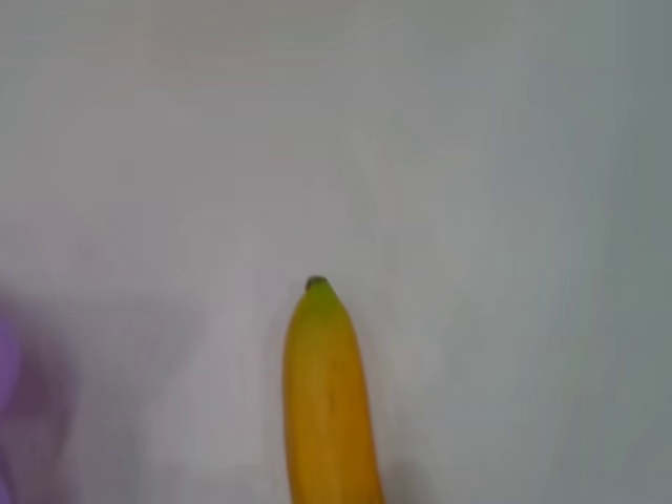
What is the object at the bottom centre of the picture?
A banana
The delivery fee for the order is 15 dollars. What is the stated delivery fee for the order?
15 dollars
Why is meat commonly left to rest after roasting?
Resting allows the juices to redistribute, so that the meat stays moist when it is carved.
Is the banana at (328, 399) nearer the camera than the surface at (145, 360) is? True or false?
true
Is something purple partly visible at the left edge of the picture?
Yes, it is.
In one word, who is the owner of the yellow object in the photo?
Unknown
